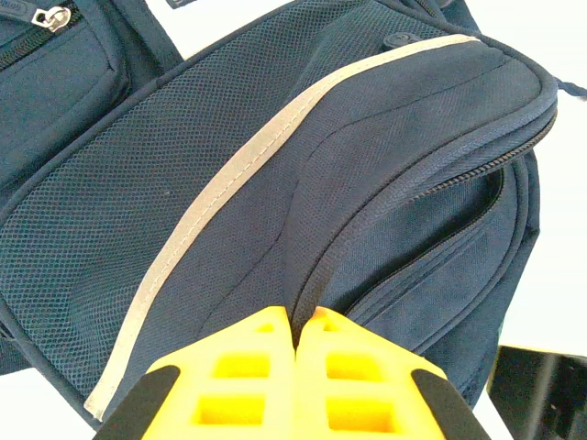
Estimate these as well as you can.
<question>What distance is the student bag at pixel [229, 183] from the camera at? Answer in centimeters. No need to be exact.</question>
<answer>Approx. 15 centimeters</answer>
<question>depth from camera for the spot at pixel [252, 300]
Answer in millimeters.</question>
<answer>Approx. 128 millimeters</answer>
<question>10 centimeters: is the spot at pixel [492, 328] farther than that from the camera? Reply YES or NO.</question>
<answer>YES</answer>
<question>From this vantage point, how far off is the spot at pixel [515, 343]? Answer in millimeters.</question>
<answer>Approx. 280 millimeters</answer>
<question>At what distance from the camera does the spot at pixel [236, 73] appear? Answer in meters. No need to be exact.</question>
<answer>Approx. 0.17 meters</answer>
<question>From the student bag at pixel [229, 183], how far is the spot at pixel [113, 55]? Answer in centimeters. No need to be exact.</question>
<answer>Approx. 9 centimeters</answer>
